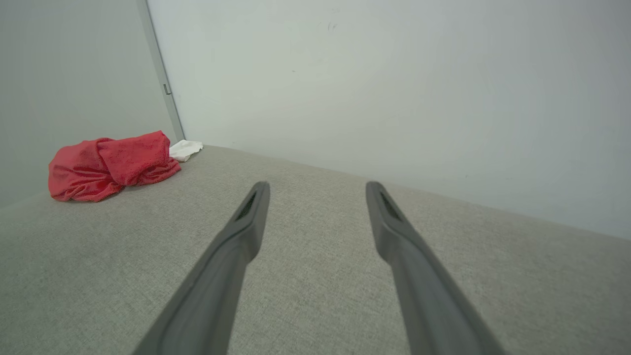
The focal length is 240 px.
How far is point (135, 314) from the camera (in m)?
0.20
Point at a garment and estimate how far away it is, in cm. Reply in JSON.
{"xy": [110, 165], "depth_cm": 35.6}
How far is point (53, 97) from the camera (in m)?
0.61
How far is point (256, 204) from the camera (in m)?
0.09
